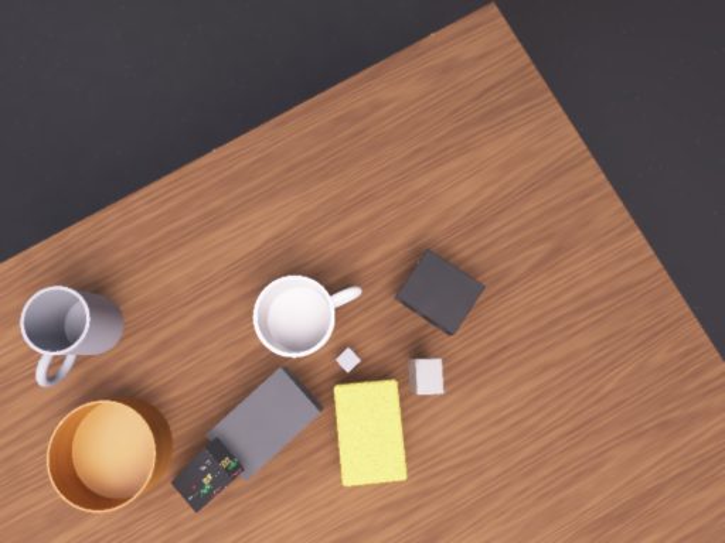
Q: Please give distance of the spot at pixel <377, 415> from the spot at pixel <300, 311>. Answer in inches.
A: 6 inches.
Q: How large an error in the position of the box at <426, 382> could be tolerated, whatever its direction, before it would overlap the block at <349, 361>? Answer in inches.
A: 2 inches.
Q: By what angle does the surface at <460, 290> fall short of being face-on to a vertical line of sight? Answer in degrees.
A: 0 degrees.
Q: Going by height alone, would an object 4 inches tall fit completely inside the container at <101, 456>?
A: No.
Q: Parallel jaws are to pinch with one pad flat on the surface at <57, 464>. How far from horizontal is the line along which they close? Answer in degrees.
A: 0 degrees.
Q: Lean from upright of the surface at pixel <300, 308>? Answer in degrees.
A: 90 degrees.
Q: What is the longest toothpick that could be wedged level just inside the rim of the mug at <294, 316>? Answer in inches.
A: 3 inches.
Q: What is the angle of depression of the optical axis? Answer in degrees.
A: 82 degrees.
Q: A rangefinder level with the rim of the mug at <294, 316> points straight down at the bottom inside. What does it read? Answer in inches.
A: 2 inches.
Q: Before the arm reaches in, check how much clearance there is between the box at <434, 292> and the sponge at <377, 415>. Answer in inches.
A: 3 inches.
